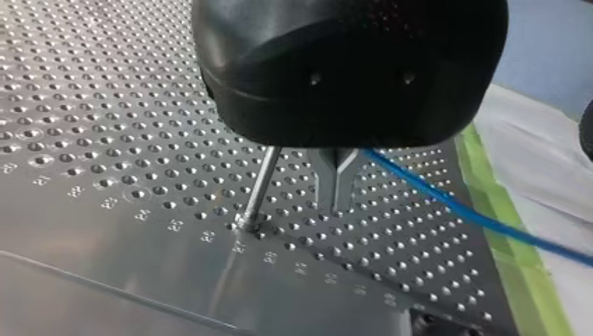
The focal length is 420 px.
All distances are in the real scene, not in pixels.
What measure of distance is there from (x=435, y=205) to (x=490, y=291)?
3.60 inches

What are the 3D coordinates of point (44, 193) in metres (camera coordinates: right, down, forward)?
(-0.145, 0.007, 0.240)

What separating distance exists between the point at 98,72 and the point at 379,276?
11.04 inches

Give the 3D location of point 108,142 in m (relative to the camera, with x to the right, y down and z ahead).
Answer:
(-0.134, -0.027, 0.296)

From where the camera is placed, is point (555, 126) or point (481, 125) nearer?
point (481, 125)

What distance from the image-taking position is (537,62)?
84.8 cm

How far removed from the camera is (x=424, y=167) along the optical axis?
0.425m

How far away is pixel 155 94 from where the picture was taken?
36.2cm

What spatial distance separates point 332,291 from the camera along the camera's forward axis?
0.839 feet

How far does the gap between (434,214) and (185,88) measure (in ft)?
0.807

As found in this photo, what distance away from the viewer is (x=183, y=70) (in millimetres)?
410

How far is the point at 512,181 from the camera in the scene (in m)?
0.475

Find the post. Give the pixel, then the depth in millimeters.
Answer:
[259, 185], 258 millimeters

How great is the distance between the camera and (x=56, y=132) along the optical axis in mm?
286

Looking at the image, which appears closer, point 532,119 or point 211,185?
point 211,185

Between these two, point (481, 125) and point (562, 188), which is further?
point (481, 125)

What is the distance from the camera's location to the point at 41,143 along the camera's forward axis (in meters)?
0.270

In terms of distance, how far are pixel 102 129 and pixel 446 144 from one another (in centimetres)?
35.9
